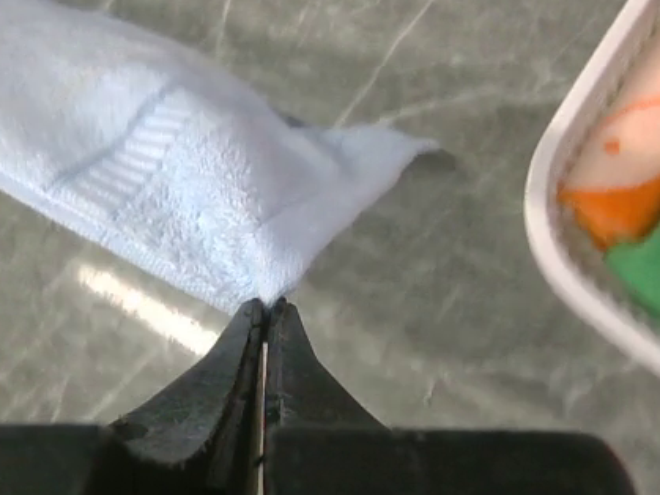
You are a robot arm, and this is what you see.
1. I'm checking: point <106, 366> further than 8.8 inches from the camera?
yep
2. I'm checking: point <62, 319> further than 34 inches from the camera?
nope
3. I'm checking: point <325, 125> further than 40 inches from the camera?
nope
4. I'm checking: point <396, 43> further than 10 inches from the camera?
yep
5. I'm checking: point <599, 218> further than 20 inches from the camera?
nope
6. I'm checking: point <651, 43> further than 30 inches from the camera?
nope
